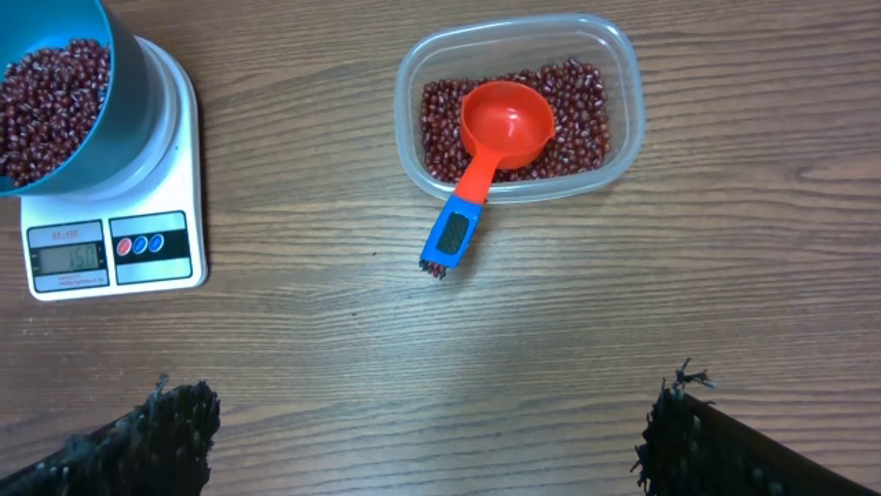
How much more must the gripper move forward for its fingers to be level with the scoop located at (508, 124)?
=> 10.6 inches
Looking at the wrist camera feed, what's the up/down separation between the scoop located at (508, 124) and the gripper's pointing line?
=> Up 0.6 inches
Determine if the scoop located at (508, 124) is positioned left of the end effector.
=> No
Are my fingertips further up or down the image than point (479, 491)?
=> Up
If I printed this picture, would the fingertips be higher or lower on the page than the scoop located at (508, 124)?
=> Lower
